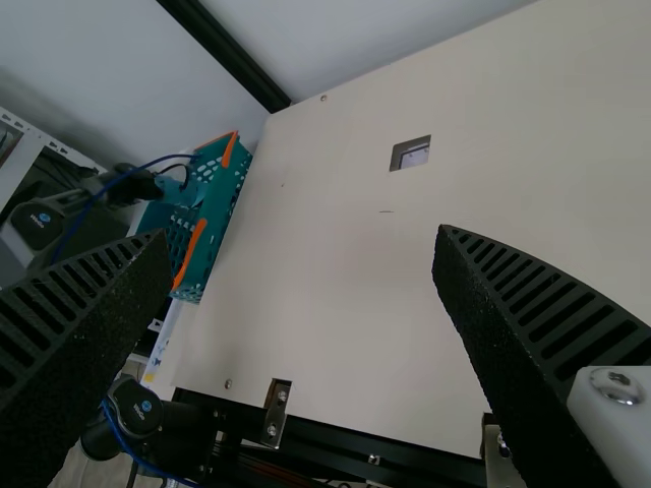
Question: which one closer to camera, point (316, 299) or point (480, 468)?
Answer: point (480, 468)

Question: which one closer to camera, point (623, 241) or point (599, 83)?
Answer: point (623, 241)

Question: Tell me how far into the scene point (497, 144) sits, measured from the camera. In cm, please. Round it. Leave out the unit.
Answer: 49

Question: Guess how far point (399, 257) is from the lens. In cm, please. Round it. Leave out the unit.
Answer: 51

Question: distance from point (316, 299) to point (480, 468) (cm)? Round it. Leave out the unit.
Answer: 29

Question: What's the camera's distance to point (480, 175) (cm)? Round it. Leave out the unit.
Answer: 49

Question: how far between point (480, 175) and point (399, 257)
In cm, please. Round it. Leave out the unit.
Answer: 14

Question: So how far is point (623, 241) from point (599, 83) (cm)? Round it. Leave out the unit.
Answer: 20

